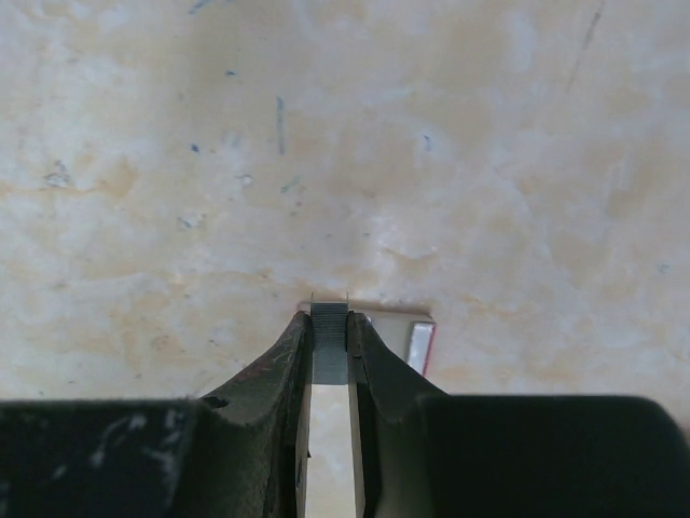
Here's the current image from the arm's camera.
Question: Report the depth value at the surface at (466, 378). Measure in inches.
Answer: Roughly 8.8 inches.

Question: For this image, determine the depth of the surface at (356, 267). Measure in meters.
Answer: Looks like 0.204 meters.

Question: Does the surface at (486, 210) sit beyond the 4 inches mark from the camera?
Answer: Yes.

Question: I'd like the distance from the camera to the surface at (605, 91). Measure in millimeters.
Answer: It's about 188 millimeters away.

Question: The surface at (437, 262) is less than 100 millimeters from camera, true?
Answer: No.

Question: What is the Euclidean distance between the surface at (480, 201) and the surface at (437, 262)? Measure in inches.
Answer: roughly 1.4 inches

